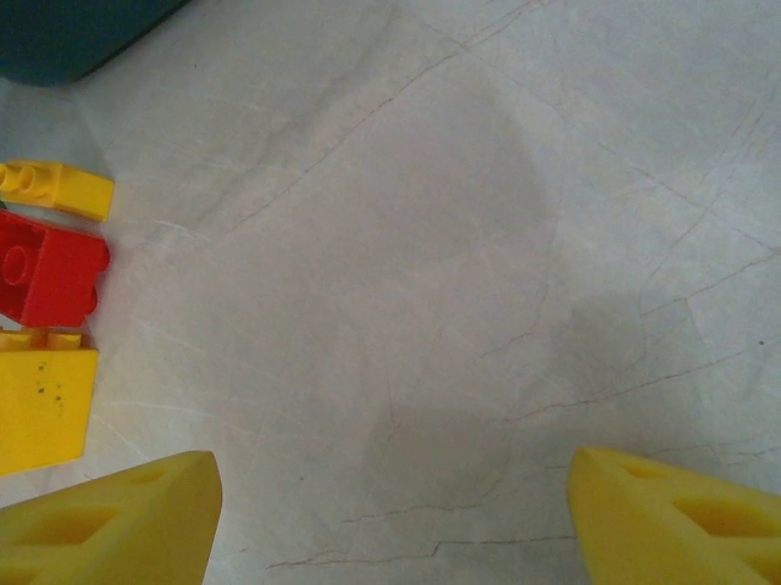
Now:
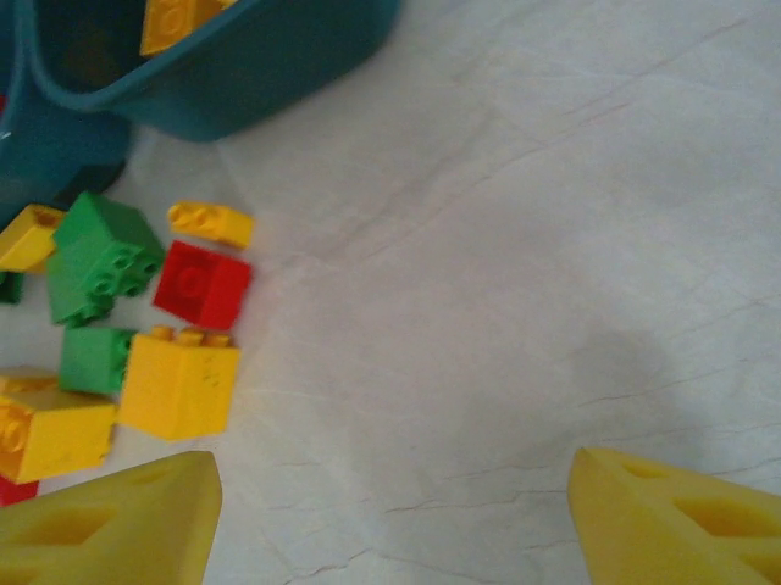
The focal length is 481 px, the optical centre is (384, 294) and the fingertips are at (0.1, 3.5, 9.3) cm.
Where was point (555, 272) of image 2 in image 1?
[483, 225]
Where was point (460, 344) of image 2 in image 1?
[359, 333]
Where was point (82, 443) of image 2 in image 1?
out of view
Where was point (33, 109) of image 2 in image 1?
out of view
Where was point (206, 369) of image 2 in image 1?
[39, 380]
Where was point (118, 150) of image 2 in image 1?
out of view
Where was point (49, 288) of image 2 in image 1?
out of view
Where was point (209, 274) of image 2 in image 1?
[35, 254]
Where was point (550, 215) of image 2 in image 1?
[475, 144]
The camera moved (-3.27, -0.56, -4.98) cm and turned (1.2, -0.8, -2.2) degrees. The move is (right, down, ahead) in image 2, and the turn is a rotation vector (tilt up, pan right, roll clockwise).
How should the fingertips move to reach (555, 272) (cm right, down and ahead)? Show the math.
Same point in image 1: (483, 225)
Lens distortion: small
Corrected for the turn = (483, 225) rotated by (-1.2, 0.8, 2.2) degrees = (492, 239)
Parallax in x = 492 - 555 = -63 px
Pixels from centre = 492 - 384 = 108 px
Depth = (focal length * move right - pixels from centre * move ahead) / parallax = (481 * (-3.27) - 108 * (-4.98)) / (-63) = (-1572.87 - (-537.84)) / (-63) = -1035.03 / (-63) = 16.4 cm
Right of the camera = (x - centre x) * depth / focal length = (555 - 384) * 16.4 / 481 = 5.8 cm
Down from the camera = (y - centre y) * depth / focal length = (272 - 294) * 16.4 / 481 = -0.8 cm
From the fingertips = (right, down, depth) - fingertips = (5.8, -0.8, 16.4) - (0.1, 3.5, 9.3) = (5.7, -4.3, 7.1) cm
Between the fingers? no
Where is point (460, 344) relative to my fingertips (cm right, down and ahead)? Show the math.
Same point in image 1: (359, 333)
Lens distortion: small
Corrected for the turn = (359, 333) rotated by (-1.2, 0.8, 2.2) degrees = (364, 342)
Parallax in x = 364 - 460 = -96 px
Pixels from centre = 364 - 384 = -20 px
Depth = (focal length * move right - pixels from centre * move ahead) / parallax = (481 * (-3.27) - (-20) * (-4.98)) / (-96) = (-1572.87 - 99.6) / (-96) = -1672.47 / (-96) = 17.4 cm
Right of the camera = (x - centre x) * depth / focal length = (460 - 384) * 17.4 / 481 = 2.7 cm
Down from the camera = (y - centre y) * depth / focal length = (344 - 294) * 17.4 / 481 = 1.8 cm
From the fingertips = (right, down, depth) - fingertips = (2.7, 1.8, 17.4) - (0.1, 3.5, 9.3) = (2.6, -1.7, 8.1) cm
Between the fingers? no
